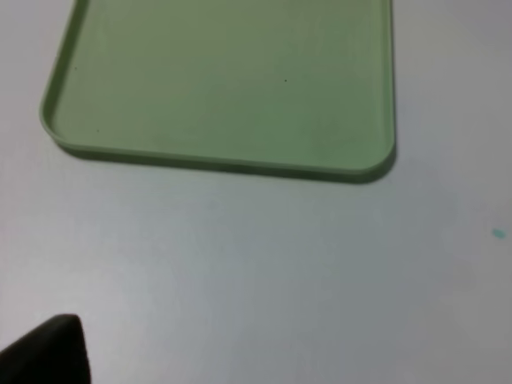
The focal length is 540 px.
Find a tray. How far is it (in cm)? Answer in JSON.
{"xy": [231, 80], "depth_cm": 44.3}
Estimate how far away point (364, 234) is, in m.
0.39
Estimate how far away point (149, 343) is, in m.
0.34
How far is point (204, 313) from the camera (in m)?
0.35
